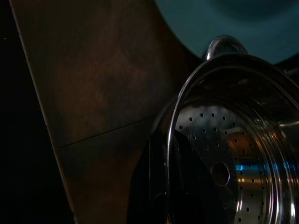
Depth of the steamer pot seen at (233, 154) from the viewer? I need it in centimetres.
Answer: 21.4 centimetres from the camera.
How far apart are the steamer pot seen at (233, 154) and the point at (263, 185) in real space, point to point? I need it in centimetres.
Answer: Estimated: 4.6 centimetres.
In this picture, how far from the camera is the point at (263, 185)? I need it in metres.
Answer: Around 0.210 metres.
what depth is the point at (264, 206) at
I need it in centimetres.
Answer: Maybe 21.5 centimetres.
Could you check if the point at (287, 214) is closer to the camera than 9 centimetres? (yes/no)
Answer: no
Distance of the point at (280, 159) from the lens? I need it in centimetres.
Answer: It's about 21.0 centimetres away.
